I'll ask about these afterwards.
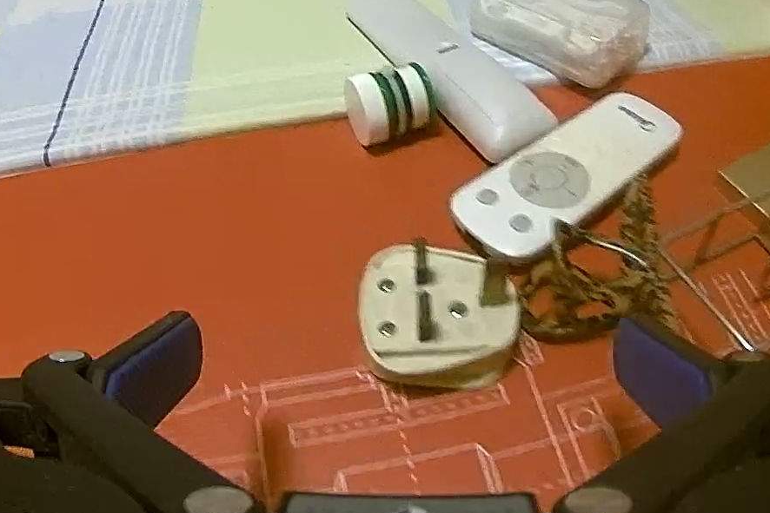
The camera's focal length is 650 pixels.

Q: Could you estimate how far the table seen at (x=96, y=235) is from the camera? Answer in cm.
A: About 25.1 cm
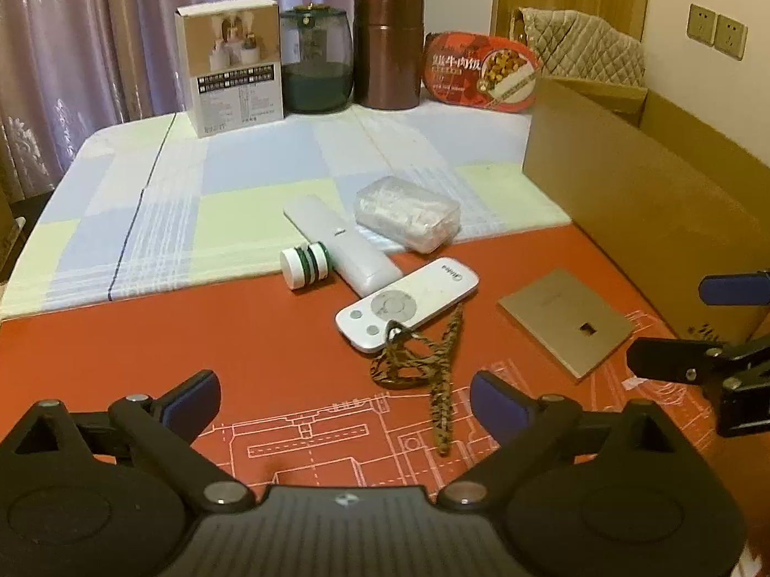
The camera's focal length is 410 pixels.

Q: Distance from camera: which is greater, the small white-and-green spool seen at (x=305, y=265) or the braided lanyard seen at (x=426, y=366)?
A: The small white-and-green spool
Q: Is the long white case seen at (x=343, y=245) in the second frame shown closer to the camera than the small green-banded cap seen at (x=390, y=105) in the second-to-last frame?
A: No
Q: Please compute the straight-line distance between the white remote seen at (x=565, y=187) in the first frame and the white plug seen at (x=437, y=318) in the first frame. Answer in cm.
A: About 8.1 cm
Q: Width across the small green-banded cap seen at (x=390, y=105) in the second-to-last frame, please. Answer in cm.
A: About 3.8 cm
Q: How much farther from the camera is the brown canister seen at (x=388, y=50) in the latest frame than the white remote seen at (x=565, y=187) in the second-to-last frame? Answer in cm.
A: 29.9 cm
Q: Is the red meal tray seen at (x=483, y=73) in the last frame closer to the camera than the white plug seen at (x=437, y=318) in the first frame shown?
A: No
